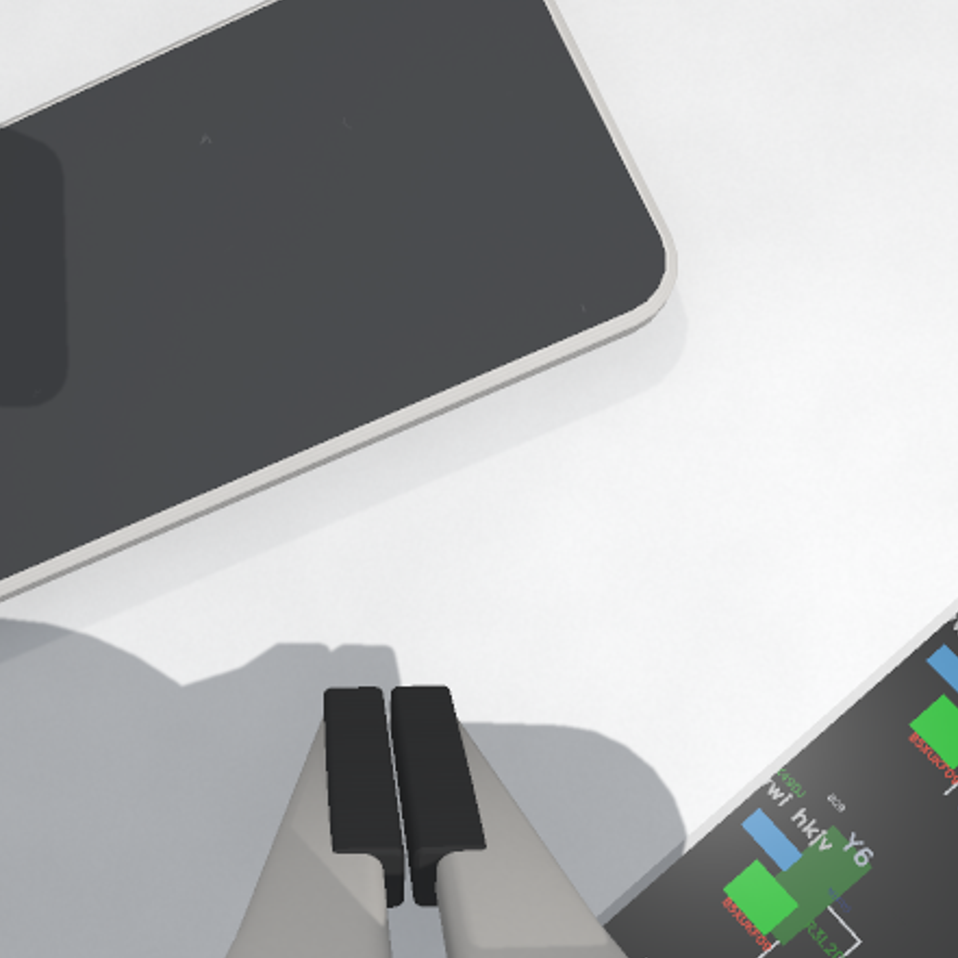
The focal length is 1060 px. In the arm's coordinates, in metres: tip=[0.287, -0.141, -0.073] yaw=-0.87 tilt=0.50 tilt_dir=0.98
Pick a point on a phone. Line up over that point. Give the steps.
Phone: at (172, 292)
Spot straight below the gripper: (395, 699)
Error right in the picture: about -0.032 m
Error up in the picture: about 0.063 m
Picture right, in the arm's axes = (cos(yaw), sin(yaw)) = (cos(-0.87), sin(-0.87)) = (0.645, -0.764)
Picture up, in the arm's axes = (-sin(yaw), cos(yaw)) = (0.764, 0.645)
Move = error right * picture right + error up * picture up = -0.032 * (0.645, -0.764) + 0.063 * (0.764, 0.645) = (0.027, 0.065) m
Goal = tip + move = (0.287, -0.141) + (0.027, 0.065) = (0.314, -0.076) m
Distance to move = sqrt(0.027^2 + 0.065^2) = 0.070 m
Lined up to begin with (within 0.02 m)? 0.070 >= 0.02, so no
